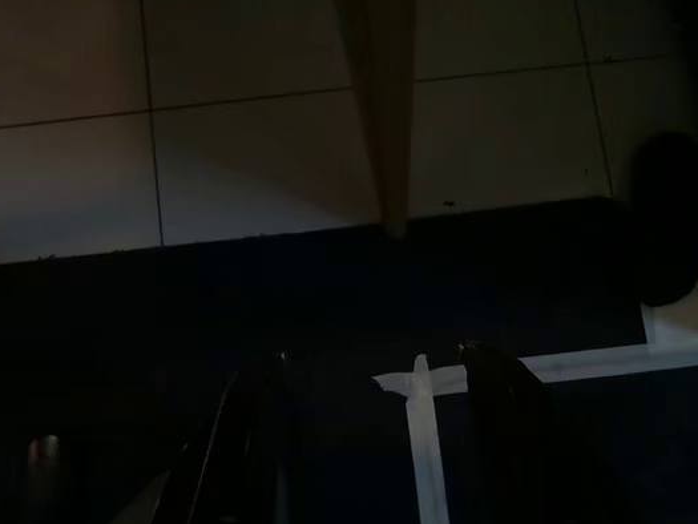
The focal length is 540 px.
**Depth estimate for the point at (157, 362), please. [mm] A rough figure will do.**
568

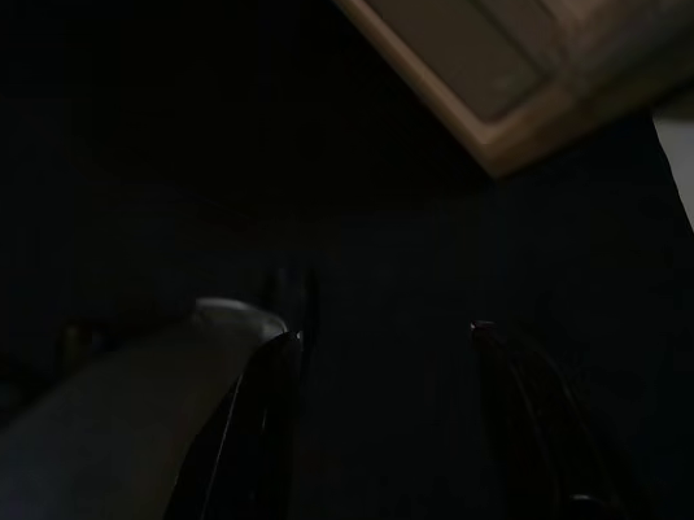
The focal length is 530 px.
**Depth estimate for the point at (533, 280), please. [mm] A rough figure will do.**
594

